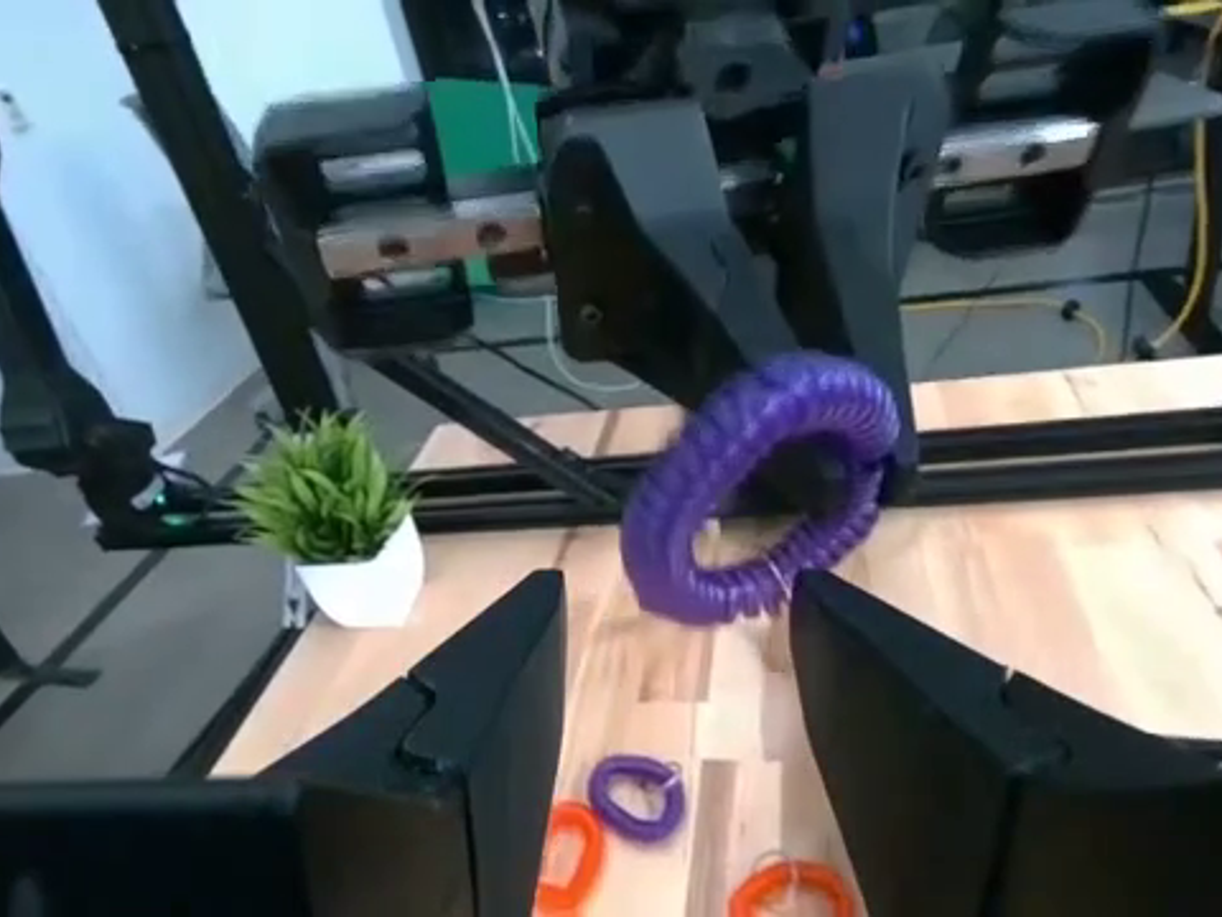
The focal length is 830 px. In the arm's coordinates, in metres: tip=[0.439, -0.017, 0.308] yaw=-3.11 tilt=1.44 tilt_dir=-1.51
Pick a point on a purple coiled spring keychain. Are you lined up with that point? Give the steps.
Purple coiled spring keychain: at (810, 396)
Spot straight below the gripper: below the image
Error right in the image ≈ 0.020 m
Error up in the image ≈ 0.013 m
Image right, in the arm's axes = (cos(yaw), sin(yaw)) = (cos(-3.11), sin(-3.11)) = (-1.000, -0.032)
Image up, in the arm's axes = (-sin(yaw), cos(yaw)) = (0.032, -1.000)
Move = error right × image right + error up × image up = 0.020 × (-1.000, -0.032) + 0.013 × (0.032, -1.000) = (-0.020, -0.014) m
New position = tip + move = (0.439, -0.017) + (-0.020, -0.014) = (0.419, -0.031) m
Length of the move = √((-0.020)² + (-0.014)²) = 0.024 m
Lined up (within 0.02 m)? 0.024 ≥ 0.02, so no
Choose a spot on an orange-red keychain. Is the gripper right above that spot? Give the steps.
Orange-red keychain: at (574, 818)
Spot straight below the gripper: below the image
Error right in the image ≈ -0.092 m
Error up in the image ≈ 0.212 m
Image right, in the arm's axes = (cos(yaw), sin(yaw)) = (cos(-3.11), sin(-3.11)) = (-1.000, -0.032)
Image up, in the arm's axes = (-sin(yaw), cos(yaw)) = (0.032, -1.000)
Move = error right × image right + error up × image up = -0.092 × (-1.000, -0.032) + 0.212 × (0.032, -1.000) = (0.099, -0.209) m
New position = tip + move = (0.439, -0.017) + (0.099, -0.209) = (0.538, -0.226) m
Length of the move = √(0.099² + (-0.209)²) = 0.231 m
Lined up (within 0.02 m)? 0.231 ≥ 0.02, so no
